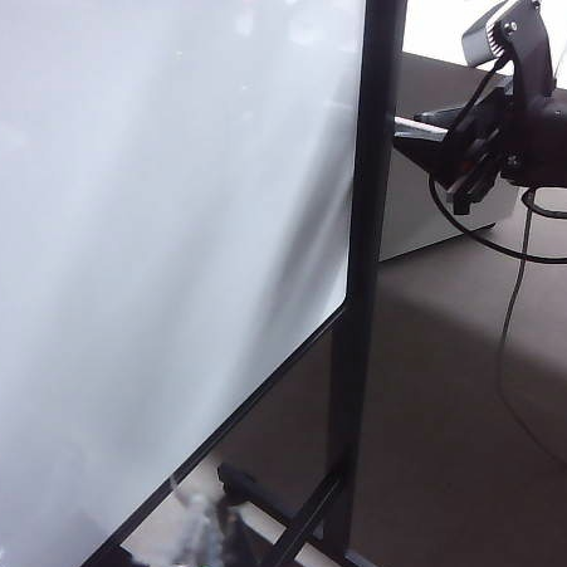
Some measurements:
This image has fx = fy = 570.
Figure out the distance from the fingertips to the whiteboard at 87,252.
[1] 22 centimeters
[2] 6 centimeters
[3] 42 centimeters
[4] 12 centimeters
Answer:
1
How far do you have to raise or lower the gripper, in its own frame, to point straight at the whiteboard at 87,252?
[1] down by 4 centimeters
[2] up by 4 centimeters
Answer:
1
